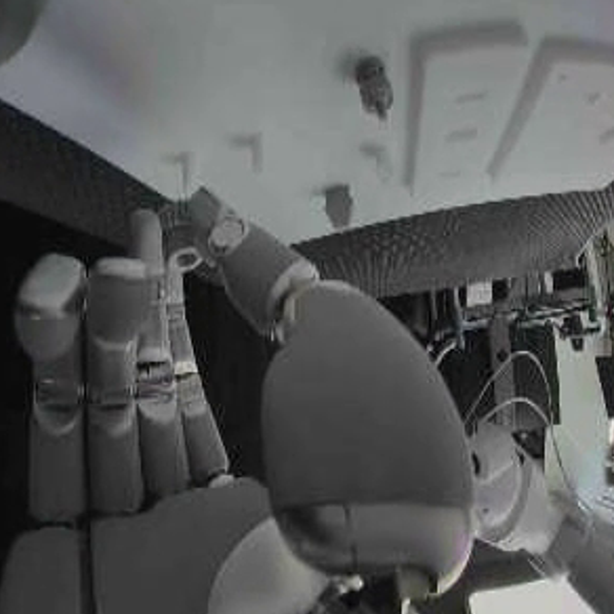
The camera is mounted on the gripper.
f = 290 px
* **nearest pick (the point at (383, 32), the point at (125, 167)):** point at (383, 32)
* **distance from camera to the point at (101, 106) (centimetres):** 9.5
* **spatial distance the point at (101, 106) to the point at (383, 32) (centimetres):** 12.4
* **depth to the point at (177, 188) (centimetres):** 17.1
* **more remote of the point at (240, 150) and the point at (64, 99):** point at (240, 150)
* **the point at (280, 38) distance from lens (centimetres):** 9.3
